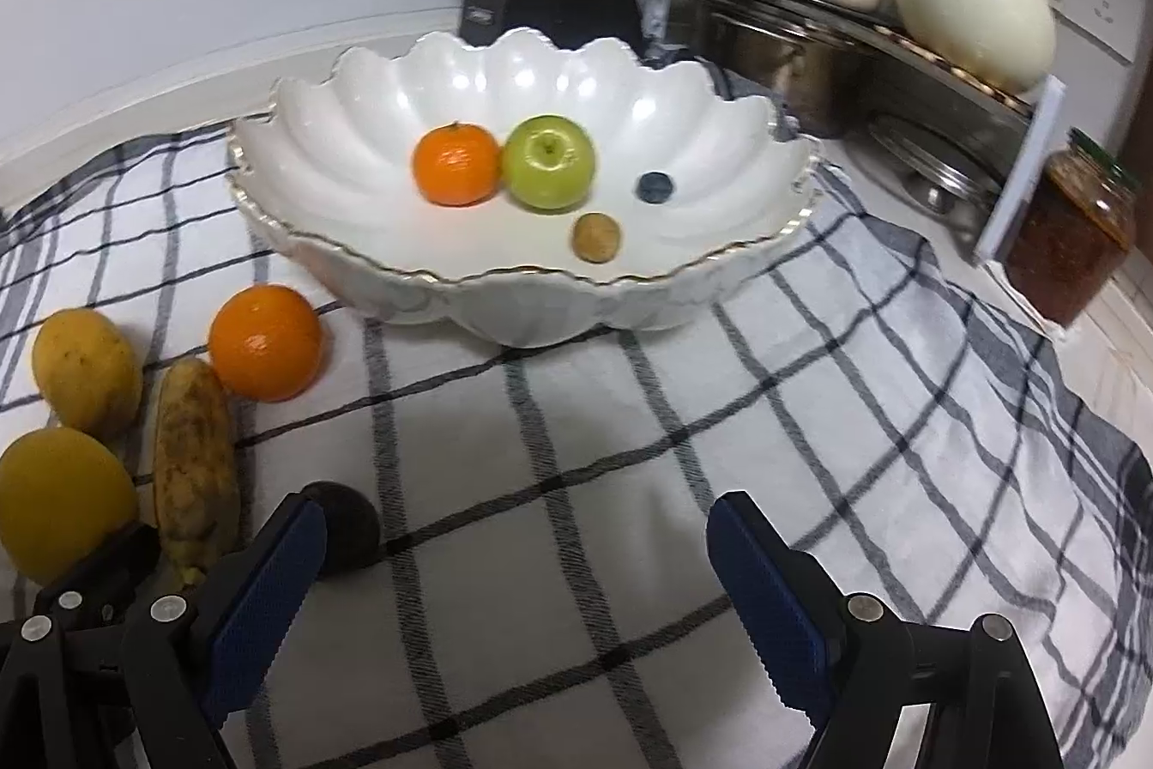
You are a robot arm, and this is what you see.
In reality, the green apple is 4.7 centimeters wide.
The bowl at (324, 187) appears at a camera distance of 26.4 centimeters.
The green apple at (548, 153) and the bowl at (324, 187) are 12.1 centimeters apart.
